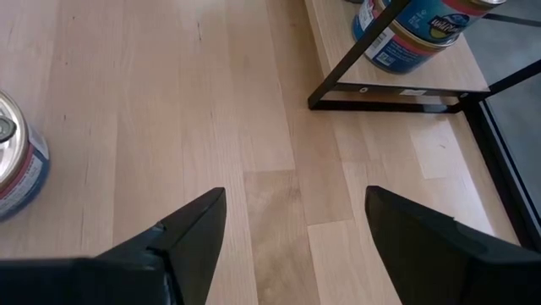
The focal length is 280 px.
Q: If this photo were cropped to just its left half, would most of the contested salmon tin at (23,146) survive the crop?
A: Yes
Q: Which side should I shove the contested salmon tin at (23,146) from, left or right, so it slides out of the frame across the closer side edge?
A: Right
